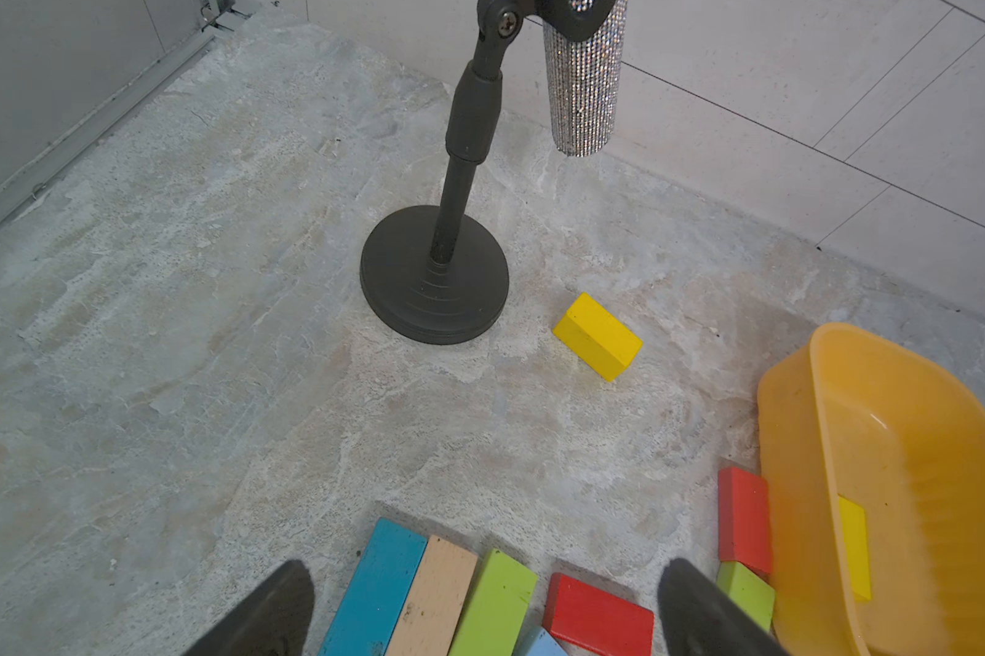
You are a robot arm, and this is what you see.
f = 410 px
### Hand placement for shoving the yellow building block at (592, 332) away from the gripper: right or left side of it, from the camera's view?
left

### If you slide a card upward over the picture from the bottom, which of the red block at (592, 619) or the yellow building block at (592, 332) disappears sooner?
the red block

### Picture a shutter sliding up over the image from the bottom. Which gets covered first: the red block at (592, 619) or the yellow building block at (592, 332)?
the red block

